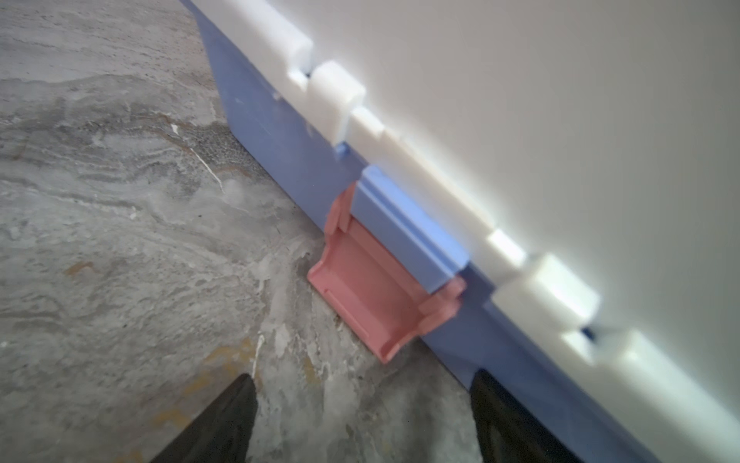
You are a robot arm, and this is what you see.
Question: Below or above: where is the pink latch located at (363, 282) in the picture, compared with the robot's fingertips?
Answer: above

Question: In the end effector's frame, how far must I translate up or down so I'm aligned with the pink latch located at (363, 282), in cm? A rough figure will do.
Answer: up by 3 centimetres

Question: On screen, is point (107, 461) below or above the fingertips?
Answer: below

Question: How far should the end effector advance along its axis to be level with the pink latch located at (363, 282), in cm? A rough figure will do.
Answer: 2 centimetres

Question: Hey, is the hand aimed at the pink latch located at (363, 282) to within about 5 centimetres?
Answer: yes

